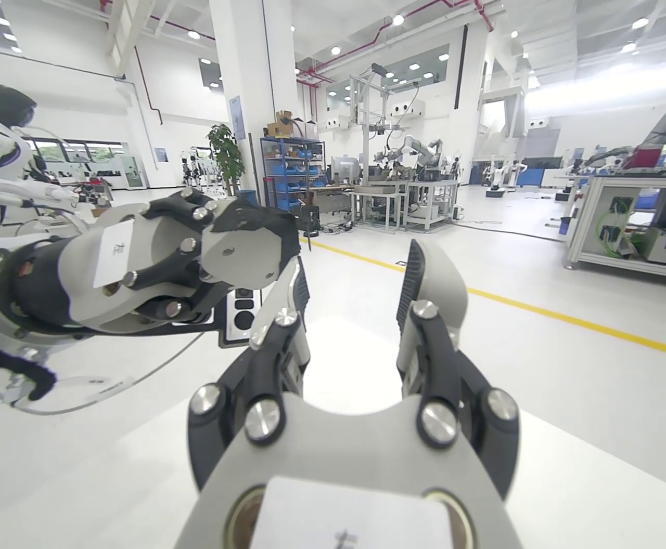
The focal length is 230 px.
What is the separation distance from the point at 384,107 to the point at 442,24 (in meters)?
2.837

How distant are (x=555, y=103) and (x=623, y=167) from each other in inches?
165.86

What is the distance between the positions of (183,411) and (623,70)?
7680mm

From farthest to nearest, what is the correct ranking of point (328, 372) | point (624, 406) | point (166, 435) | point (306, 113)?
point (306, 113) → point (624, 406) → point (328, 372) → point (166, 435)

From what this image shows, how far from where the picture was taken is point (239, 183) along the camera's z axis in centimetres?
519.8

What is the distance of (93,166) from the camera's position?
471.9cm

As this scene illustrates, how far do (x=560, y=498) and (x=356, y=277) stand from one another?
2102 millimetres

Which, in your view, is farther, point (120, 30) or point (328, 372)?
point (120, 30)

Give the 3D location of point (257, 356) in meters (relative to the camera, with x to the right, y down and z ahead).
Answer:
(-0.030, 0.031, 0.072)

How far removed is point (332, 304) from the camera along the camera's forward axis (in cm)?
188.8

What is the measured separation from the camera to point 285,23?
435.4 centimetres

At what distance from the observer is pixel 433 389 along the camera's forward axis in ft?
0.199

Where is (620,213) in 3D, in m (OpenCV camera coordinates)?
(2.508, -0.407, 2.171)

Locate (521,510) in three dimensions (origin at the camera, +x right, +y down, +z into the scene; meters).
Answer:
(0.180, 0.272, 0.246)

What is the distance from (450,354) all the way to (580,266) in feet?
11.052

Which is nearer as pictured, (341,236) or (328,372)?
(328,372)

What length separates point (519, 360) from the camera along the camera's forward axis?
132.1 cm

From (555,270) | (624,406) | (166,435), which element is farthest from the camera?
(555,270)

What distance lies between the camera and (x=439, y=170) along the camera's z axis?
3.883 meters

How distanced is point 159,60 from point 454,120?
7023mm

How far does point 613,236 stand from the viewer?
224.1 centimetres

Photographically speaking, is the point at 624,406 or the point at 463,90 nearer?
the point at 624,406

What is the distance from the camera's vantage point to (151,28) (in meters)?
4.930
